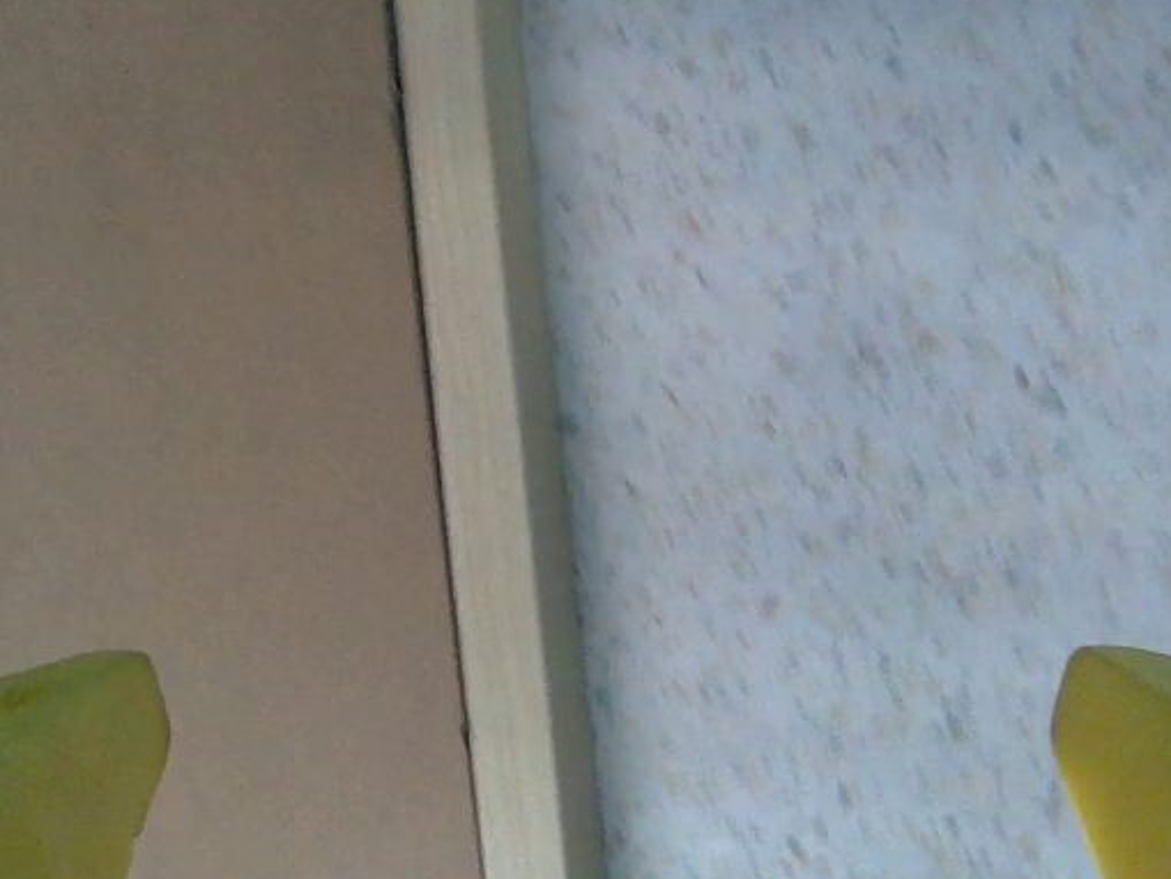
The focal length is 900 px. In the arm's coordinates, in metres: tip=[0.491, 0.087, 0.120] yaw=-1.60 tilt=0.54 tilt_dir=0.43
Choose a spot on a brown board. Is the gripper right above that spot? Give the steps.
Brown board: at (141, 415)
Going straight down, the gripper lands at: (729, 531)
Error right in the image ≈ -0.151 m
Error up in the image ≈ 0.026 m
Image right, in the arm's axes = (cos(yaw), sin(yaw)) = (cos(-1.60), sin(-1.60)) = (-0.029, -1.000)
Image up, in the arm's axes = (-sin(yaw), cos(yaw)) = (1.000, -0.029)
Move = error right × image right + error up × image up = -0.151 × (-0.029, -1.000) + 0.026 × (1.000, -0.029) = (0.030, 0.150) m
Target = tip + move = (0.491, 0.087) + (0.030, 0.150) = (0.521, 0.237) m
Distance to move = √(0.030² + 0.150²) = 0.153 m
Lined up (within 0.02 m)? 0.153 ≥ 0.02, so no
